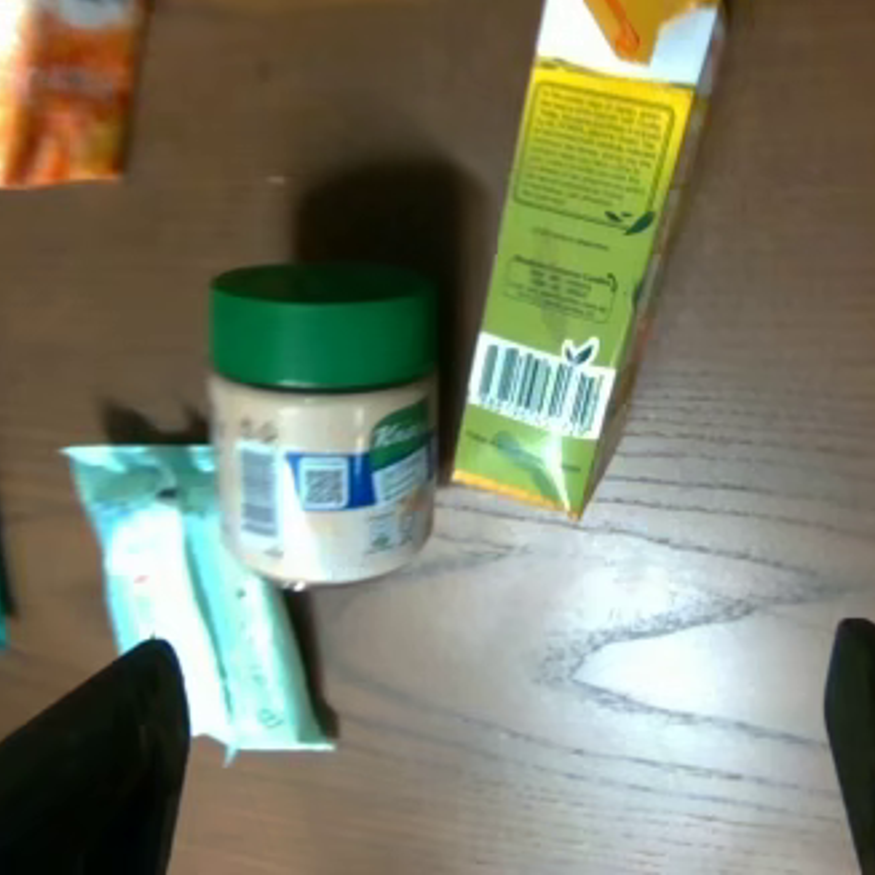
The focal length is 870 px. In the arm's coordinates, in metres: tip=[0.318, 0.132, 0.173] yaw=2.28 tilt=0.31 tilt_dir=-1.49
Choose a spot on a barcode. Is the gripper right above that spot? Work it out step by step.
Barcode: pixel (547, 392)
Spot straight below the gripper: (631, 390)
Offset right in the picture ≈ -0.019 m
Offset up in the picture ≈ 0.003 m
Picture right, in the arm's axes = (cos(yaw), sin(yaw)) = (cos(2.28), sin(2.28)) = (-0.651, 0.759)
Picture up, in the arm's axes = (-sin(yaw), cos(yaw)) = (-0.759, -0.651)
Move = offset right × picture right + offset up × picture up = -0.019 × (-0.651, 0.759) + 0.003 × (-0.759, -0.651) = (0.010, -0.016) m
Goal = tip + move = (0.318, 0.132) + (0.010, -0.016) = (0.328, 0.116) m
Distance to move = √(0.010² + (-0.016)²) = 0.019 m
Lined up (within 0.02 m)? 0.019 < 0.02, so yes
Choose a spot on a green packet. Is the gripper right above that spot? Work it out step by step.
Green packet: pixel (185, 595)
Spot straight below the gripper: (631, 390)
Offset right in the picture ≈ -0.156 m
Offset up in the picture ≈ -0.089 m
Picture right, in the arm's axes = (cos(yaw), sin(yaw)) = (cos(2.28), sin(2.28)) = (-0.651, 0.759)
Picture up, in the arm's axes = (-sin(yaw), cos(yaw)) = (-0.759, -0.651)
Move = offset right × picture right + offset up × picture up = -0.156 × (-0.651, 0.759) + (-0.089) × (-0.759, -0.651) = (0.169, -0.060) m
Goal = tip + move = (0.318, 0.132) + (0.169, -0.060) = (0.487, 0.072) m
Distance to move = √(0.169² + (-0.060)²) = 0.179 m
Lined up (within 0.02 m)? 0.179 ≥ 0.02, so no
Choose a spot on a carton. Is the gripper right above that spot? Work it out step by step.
Carton: pixel (632, 28)
Spot straight below the gripper: (631, 390)
Offset right in the picture ≈ -0.002 m
Offset up in the picture ≈ 0.089 m
Picture right, in the arm's axes = (cos(yaw), sin(yaw)) = (cos(2.28), sin(2.28)) = (-0.651, 0.759)
Picture up, in the arm's axes = (-sin(yaw), cos(yaw)) = (-0.759, -0.651)
Move = offset right × picture right + offset up × picture up = -0.002 × (-0.651, 0.759) + 0.089 × (-0.759, -0.651) = (-0.066, -0.059) m
Goal = tip + move = (0.318, 0.132) + (-0.066, -0.059) = (0.252, 0.073) m
Distance to move = √((-0.066)² + (-0.059)²) = 0.089 m
Lined up (within 0.02 m)? 0.089 ≥ 0.02, so no
